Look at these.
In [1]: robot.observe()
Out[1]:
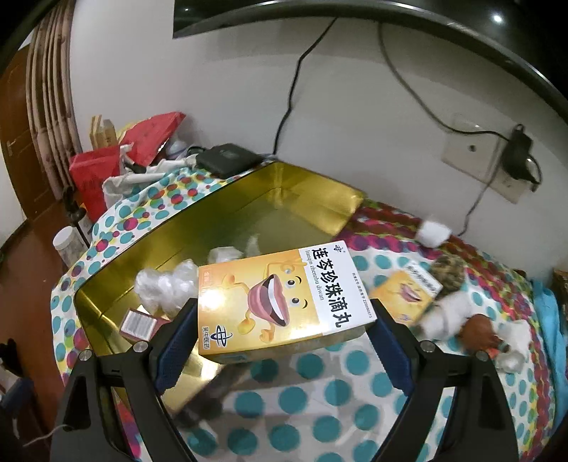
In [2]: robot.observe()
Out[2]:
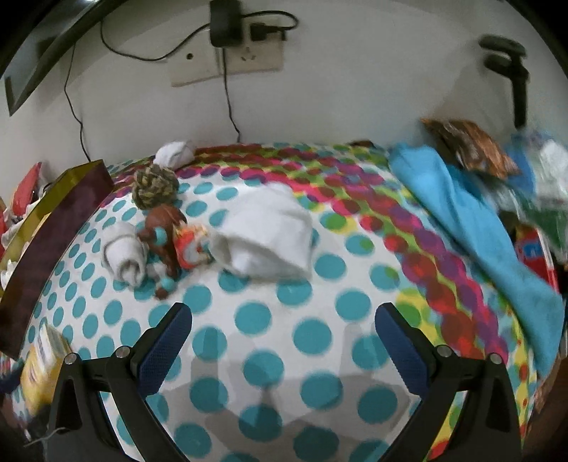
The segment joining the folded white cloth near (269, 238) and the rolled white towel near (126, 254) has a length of 0.113 metres.
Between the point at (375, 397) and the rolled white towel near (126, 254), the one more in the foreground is the point at (375, 397).
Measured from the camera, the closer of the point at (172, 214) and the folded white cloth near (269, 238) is the folded white cloth near (269, 238).
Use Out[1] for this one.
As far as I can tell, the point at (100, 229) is 0.299 metres from the camera.
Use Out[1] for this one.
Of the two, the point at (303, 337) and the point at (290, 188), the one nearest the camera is the point at (303, 337).
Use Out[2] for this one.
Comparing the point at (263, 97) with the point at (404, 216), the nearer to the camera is the point at (404, 216).
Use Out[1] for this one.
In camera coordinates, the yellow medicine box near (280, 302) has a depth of 0.101 metres.
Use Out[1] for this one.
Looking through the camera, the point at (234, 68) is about 0.347 metres away.
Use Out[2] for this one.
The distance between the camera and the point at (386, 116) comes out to 0.260 metres.
